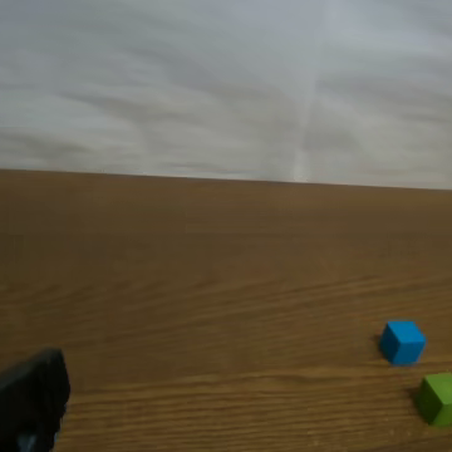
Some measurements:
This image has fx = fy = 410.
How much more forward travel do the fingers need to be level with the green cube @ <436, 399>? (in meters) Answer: Something like 0.150 meters.
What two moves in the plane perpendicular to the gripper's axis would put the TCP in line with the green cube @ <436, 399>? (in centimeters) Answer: It's 12.3 centimeters to the right and 17.7 centimeters down in the gripper's frame.
